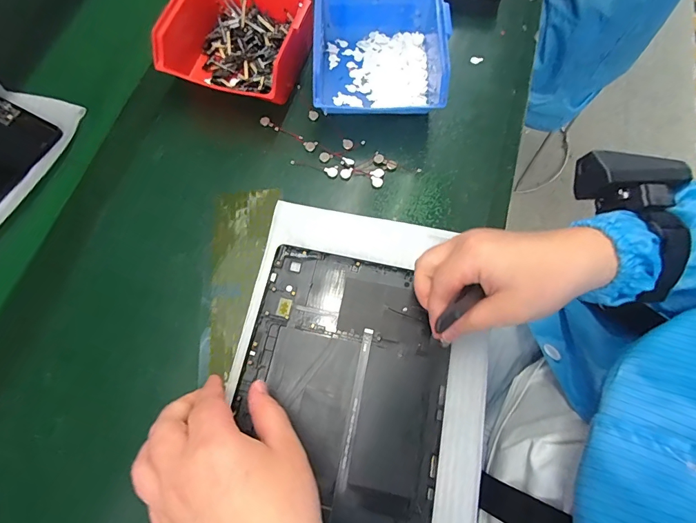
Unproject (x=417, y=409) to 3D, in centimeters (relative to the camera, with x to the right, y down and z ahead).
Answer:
(5.2, 11.1, 29.8)

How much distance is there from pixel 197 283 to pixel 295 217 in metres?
0.10

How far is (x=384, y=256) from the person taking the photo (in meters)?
0.34

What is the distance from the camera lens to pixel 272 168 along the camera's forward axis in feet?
1.23

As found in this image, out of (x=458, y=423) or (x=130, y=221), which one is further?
(x=130, y=221)

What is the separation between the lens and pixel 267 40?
1.330 feet

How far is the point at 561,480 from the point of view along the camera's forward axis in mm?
325

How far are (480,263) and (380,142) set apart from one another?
7.17 inches

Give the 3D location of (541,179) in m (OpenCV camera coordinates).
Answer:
(0.586, -0.249, 1.212)

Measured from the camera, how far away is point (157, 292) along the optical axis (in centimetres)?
32.2

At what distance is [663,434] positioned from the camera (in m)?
0.22

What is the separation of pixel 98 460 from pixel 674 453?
0.36 m

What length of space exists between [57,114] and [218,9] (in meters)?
0.20

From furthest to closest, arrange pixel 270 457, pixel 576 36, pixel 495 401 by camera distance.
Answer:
pixel 576 36 > pixel 495 401 > pixel 270 457

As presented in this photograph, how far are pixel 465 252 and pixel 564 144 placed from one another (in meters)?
1.17

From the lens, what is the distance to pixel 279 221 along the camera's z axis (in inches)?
13.66

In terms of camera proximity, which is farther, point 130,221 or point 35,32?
point 35,32

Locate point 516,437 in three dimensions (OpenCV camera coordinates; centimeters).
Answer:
(15.3, 16.0, 36.3)

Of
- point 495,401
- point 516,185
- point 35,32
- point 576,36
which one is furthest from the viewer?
point 516,185

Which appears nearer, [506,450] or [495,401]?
[506,450]

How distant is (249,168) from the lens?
372mm

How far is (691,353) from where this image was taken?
0.779 feet

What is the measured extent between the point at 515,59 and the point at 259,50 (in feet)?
0.89
